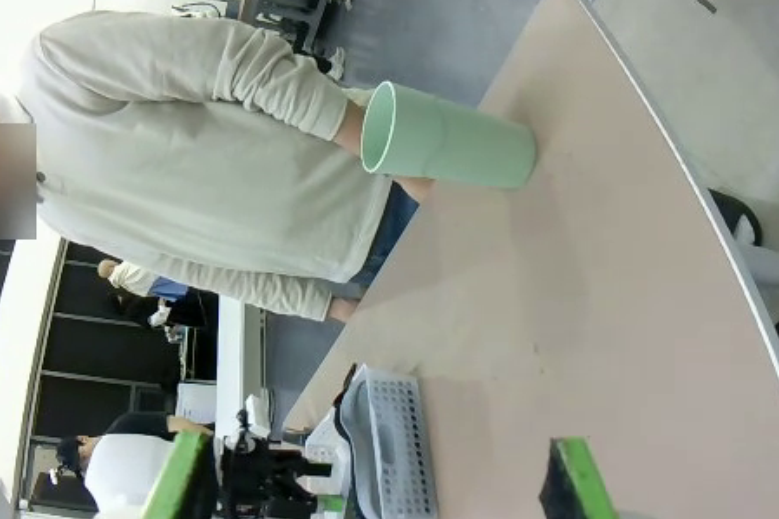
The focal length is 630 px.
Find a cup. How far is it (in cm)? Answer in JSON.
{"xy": [455, 146], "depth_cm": 56.3}
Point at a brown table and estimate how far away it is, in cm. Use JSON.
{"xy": [602, 313], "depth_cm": 47.6}
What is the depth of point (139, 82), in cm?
84.4
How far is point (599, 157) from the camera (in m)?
0.502
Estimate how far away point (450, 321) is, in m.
0.724
